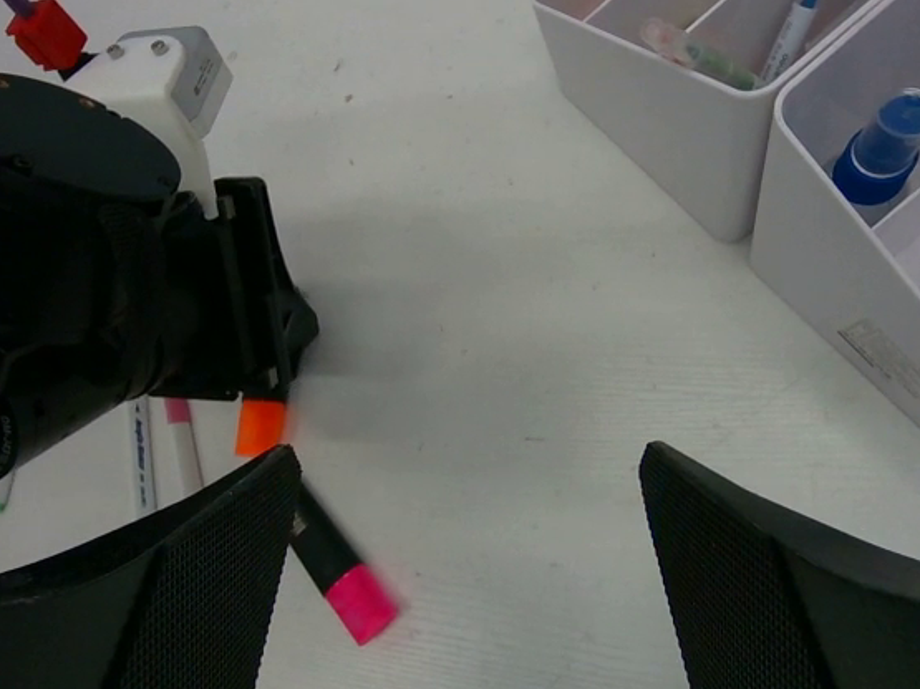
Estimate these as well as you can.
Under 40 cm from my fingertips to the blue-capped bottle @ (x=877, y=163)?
yes
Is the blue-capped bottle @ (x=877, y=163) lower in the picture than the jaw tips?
no
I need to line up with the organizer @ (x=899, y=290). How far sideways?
right by 14.3 cm
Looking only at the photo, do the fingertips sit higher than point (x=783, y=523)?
yes
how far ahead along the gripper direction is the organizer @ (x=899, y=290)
7.6 cm
